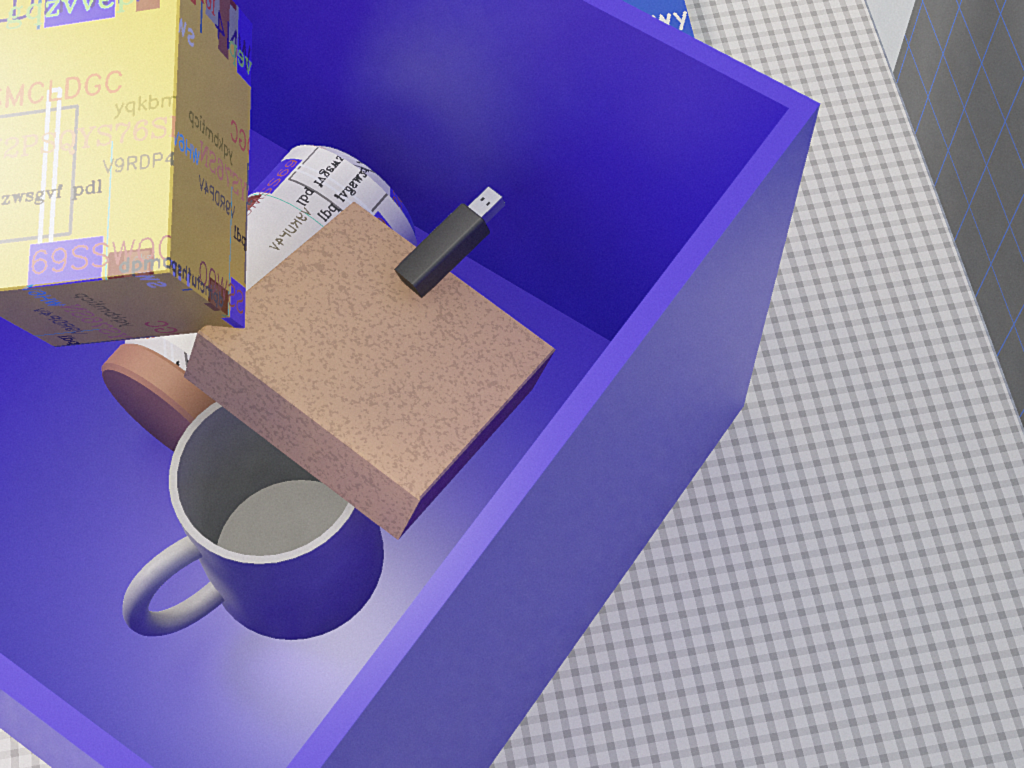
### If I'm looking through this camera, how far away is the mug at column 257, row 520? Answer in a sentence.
It's roughly 69.2 cm from the lens.

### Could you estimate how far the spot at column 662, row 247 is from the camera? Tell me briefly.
Looks like 64.4 cm.

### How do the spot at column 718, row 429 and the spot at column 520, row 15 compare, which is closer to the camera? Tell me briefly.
The spot at column 520, row 15, it seems.

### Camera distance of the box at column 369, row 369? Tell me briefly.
Around 60.1 cm.

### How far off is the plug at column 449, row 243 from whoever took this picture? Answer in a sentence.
That's 62.2 cm.

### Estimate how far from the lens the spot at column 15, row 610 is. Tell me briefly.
About 67.9 cm.

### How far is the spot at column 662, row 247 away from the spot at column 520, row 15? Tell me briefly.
Approximately 11.7 cm.

